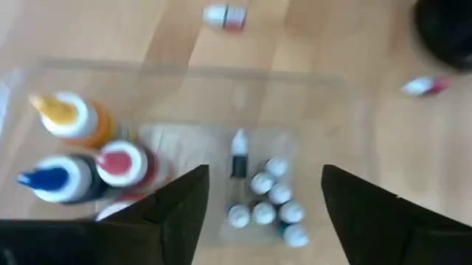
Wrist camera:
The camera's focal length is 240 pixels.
* **the white cap at (290, 212) est. width:** 2.1 cm.
